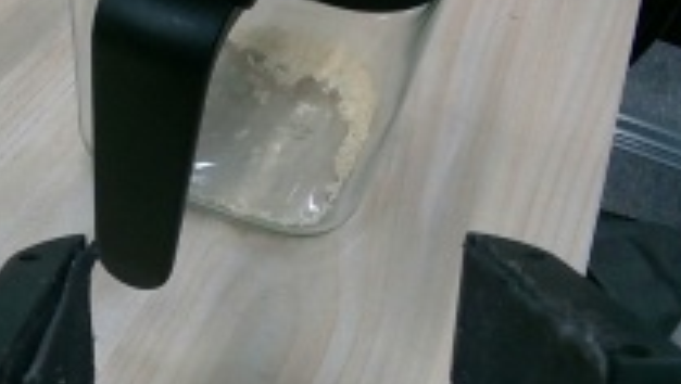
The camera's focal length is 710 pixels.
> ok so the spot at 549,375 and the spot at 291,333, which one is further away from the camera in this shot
The spot at 291,333.
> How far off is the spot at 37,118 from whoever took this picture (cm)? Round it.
Approx. 18 centimetres.
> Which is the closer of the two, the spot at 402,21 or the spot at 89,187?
The spot at 402,21.
